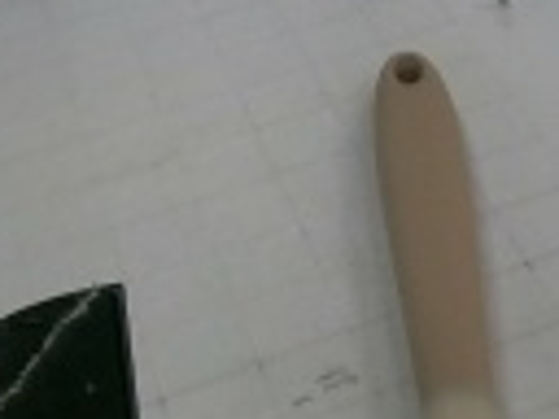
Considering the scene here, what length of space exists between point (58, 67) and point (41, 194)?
5.6cm

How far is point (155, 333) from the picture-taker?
0.238 metres

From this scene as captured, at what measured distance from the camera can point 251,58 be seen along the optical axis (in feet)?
1.002

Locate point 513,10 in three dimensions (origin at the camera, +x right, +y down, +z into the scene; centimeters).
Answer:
(7.4, -6.3, 30.1)

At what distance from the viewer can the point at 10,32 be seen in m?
0.335

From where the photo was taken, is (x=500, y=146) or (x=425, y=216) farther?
(x=500, y=146)

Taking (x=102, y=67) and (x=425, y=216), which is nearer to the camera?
(x=425, y=216)

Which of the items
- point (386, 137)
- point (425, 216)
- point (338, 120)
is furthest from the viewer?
point (338, 120)

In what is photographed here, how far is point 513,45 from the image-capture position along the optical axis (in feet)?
0.950

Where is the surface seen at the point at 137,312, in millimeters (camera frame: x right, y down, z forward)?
(-35, 26, 244)

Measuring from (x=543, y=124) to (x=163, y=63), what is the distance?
121 millimetres

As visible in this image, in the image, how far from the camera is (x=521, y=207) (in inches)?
9.63

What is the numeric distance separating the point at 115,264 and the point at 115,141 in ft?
0.157

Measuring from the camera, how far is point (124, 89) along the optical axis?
30.5cm

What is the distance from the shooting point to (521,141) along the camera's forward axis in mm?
261

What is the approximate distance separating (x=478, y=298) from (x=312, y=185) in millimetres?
63

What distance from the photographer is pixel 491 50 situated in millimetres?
289

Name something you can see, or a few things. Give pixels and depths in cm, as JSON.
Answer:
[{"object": "handle", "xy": [456, 303], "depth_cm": 21.7}]
